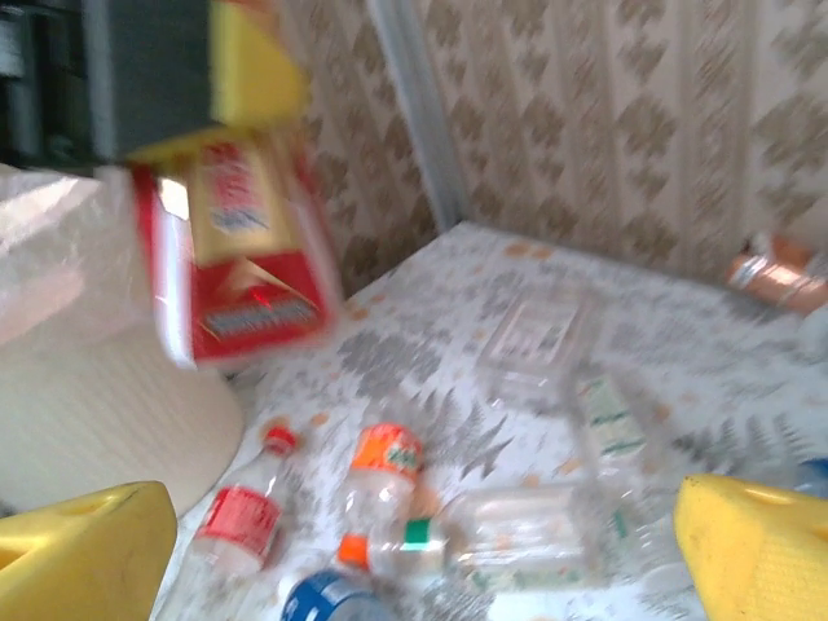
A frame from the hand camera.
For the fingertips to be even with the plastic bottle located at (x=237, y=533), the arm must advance 220 millimeters.
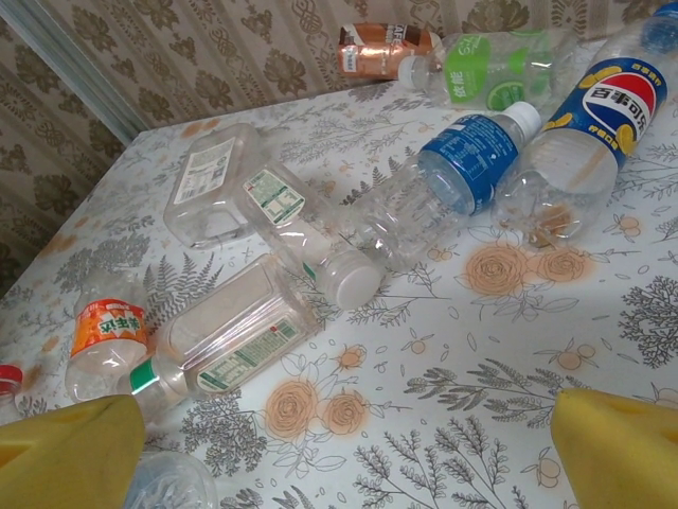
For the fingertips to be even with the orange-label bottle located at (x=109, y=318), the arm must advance 223 millimeters.
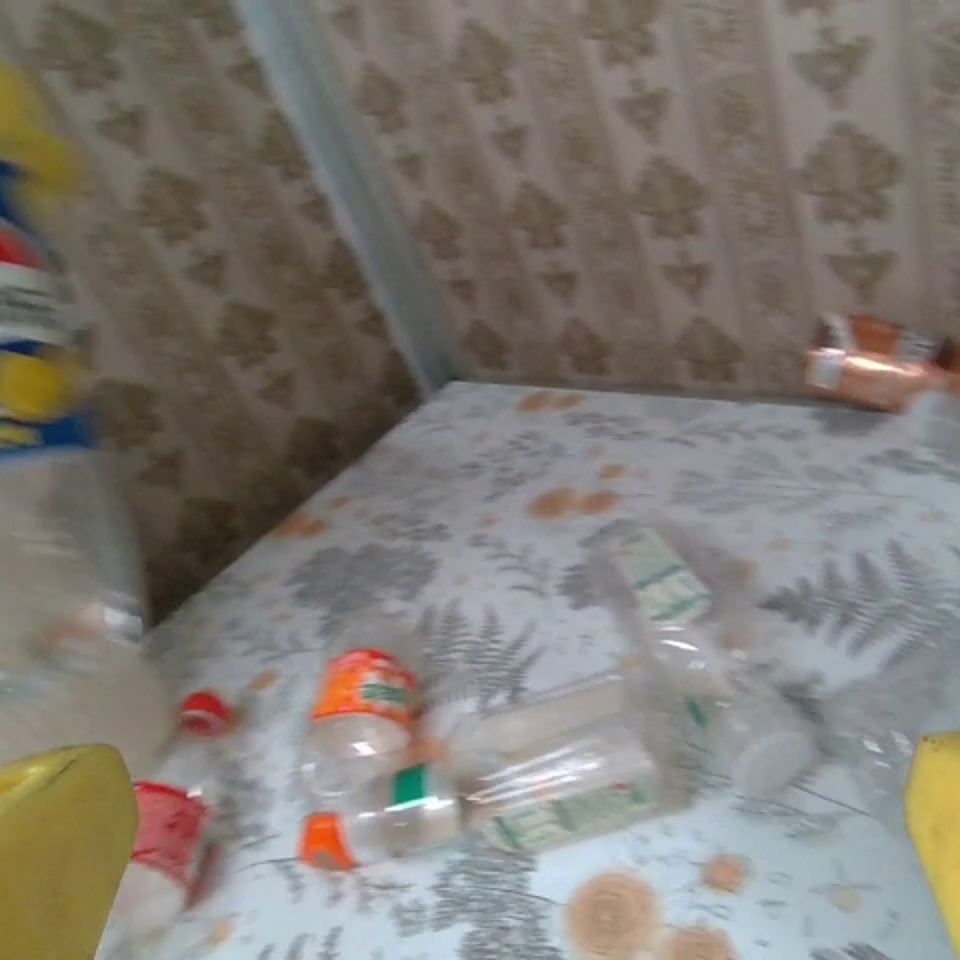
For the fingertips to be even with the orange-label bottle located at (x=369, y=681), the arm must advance 286 millimeters.
